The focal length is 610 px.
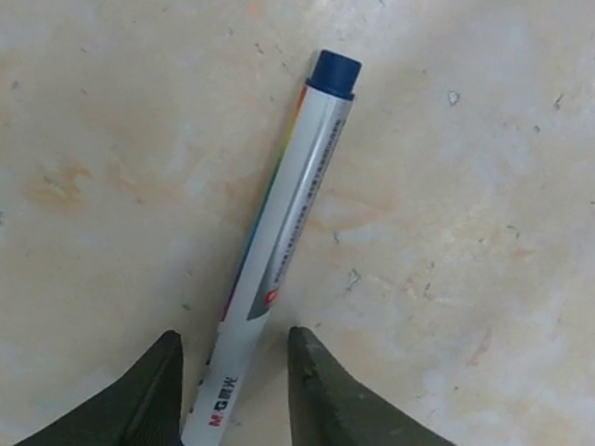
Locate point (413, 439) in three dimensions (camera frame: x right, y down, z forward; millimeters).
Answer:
(15, 28, 78)

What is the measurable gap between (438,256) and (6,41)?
0.107m

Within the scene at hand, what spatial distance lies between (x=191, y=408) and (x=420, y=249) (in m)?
0.074

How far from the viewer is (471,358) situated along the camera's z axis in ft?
0.516

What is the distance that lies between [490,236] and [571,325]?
0.034 metres

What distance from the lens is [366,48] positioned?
0.428 feet

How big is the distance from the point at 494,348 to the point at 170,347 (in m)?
0.084

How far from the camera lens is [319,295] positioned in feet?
0.484

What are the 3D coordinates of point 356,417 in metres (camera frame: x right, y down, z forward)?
(0.009, 0.029, 0.091)

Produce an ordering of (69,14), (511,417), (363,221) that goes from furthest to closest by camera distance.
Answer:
1. (511,417)
2. (363,221)
3. (69,14)

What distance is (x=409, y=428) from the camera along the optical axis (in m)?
0.084

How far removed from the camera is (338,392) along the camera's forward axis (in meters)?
0.103

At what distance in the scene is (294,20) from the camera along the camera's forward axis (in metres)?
0.127

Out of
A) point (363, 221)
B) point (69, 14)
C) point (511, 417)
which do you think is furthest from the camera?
point (511, 417)

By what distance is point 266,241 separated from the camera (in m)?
0.133

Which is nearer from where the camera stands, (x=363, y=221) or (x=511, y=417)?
(x=363, y=221)

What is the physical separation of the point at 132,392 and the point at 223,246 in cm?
5.0

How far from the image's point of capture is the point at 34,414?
0.495ft

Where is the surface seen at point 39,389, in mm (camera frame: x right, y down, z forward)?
(-67, 43, 149)

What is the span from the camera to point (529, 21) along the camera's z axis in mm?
132

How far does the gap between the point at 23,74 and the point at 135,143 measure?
2.7 cm

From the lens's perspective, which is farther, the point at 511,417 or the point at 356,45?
the point at 511,417
